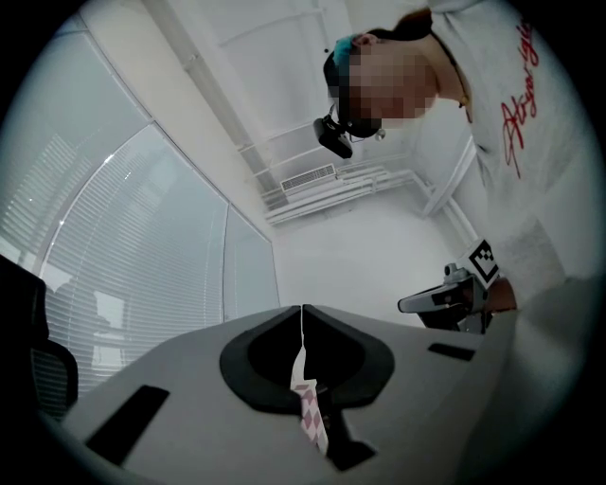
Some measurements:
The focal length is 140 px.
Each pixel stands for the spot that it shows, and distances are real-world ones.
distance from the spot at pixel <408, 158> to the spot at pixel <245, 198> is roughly 3117mm
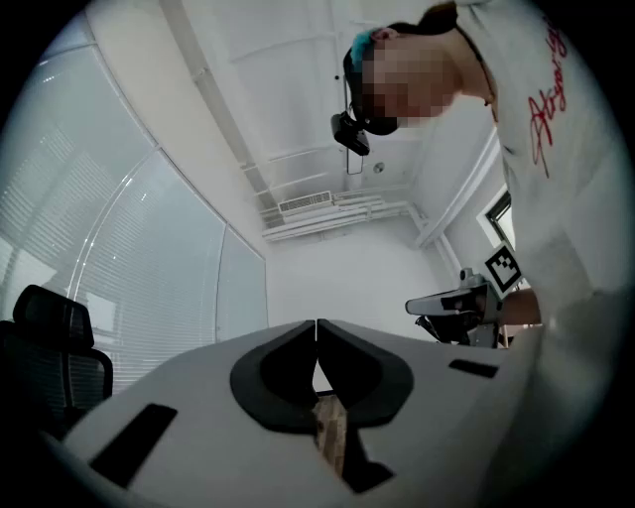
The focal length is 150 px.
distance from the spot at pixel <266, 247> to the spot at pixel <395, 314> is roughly 2531mm
